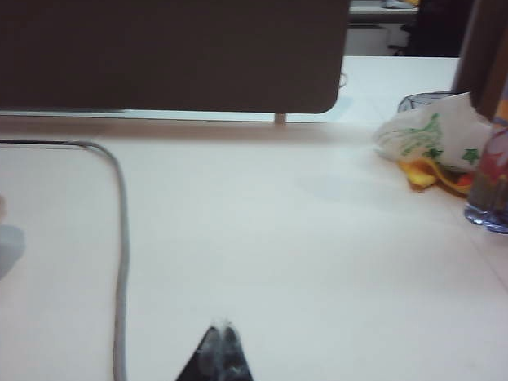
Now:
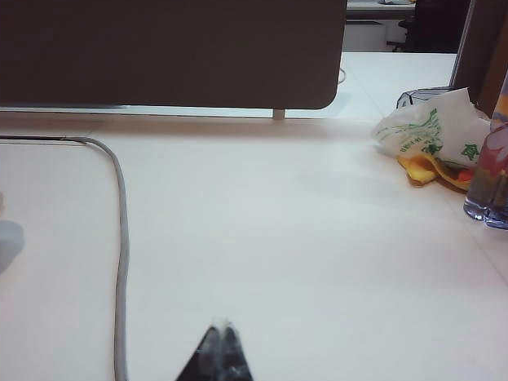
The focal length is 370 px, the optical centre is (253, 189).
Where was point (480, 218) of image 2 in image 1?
[480, 222]
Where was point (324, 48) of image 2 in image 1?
[325, 53]
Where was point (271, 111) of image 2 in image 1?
[272, 115]
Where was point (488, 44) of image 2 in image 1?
[489, 48]
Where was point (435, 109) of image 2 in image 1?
[435, 114]
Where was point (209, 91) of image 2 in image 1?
[211, 96]
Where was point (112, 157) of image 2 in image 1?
[113, 160]
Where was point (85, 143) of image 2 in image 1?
[86, 147]
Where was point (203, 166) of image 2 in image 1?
[204, 171]
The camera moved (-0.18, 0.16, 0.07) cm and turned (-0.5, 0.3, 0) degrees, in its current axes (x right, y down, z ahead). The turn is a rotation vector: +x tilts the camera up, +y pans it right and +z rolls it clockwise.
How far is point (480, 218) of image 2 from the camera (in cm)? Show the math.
Same point in image 1: (480, 222)
Lens distortion: small
With the camera's turn undone = (480, 222) rotated by (0.5, -0.3, 0) degrees = (477, 219)
Disparity in x = 477 - 480 = -3 px, too small to triangulate
Depth by eye: about 40.7 cm
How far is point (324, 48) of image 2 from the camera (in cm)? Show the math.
Same point in image 1: (325, 53)
Lens distortion: small
With the camera's turn undone = (325, 53) rotated by (0.5, -0.3, 0) degrees = (323, 49)
Disparity in x = 323 - 324 = -1 px, too small to triangulate
Depth by eye: about 61.0 cm
